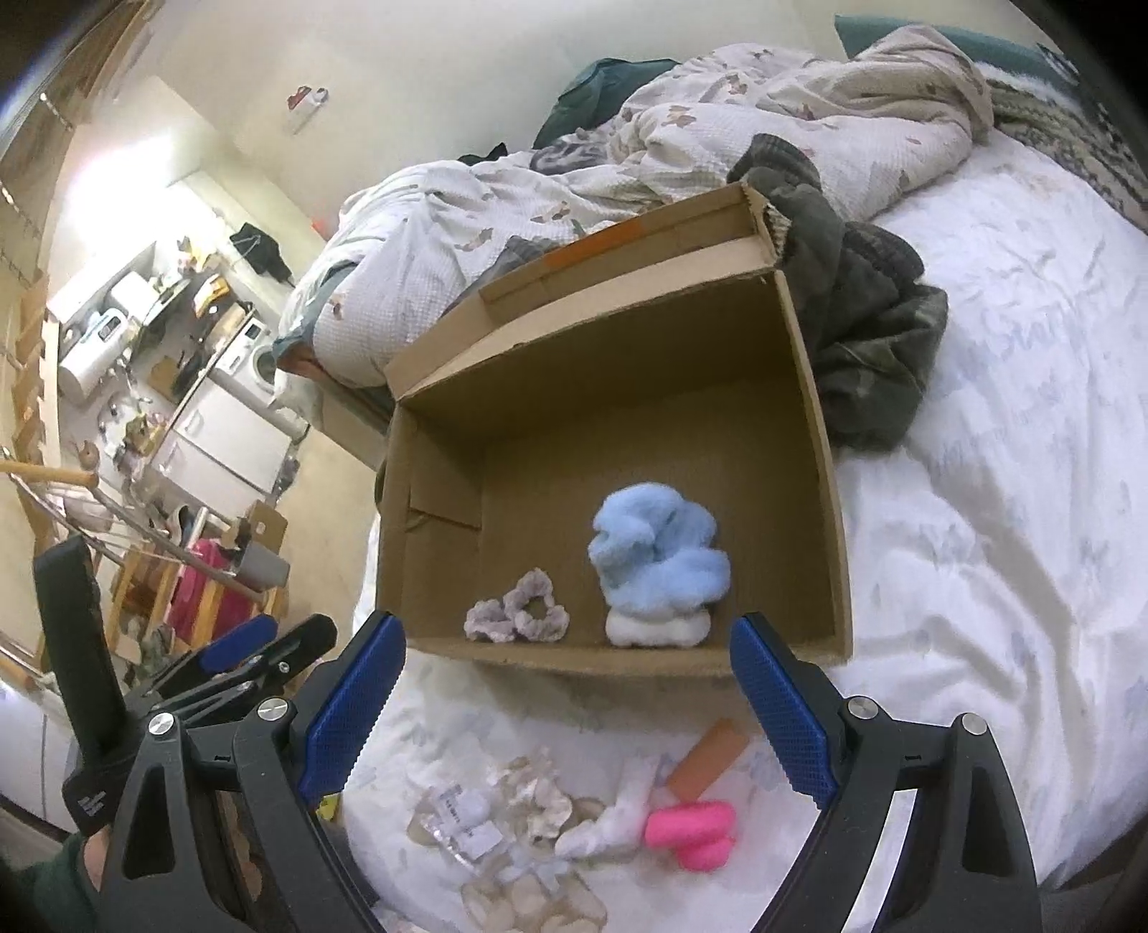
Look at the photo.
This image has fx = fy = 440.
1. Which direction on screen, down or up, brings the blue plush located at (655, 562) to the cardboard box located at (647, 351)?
up
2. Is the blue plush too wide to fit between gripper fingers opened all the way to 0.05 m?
yes
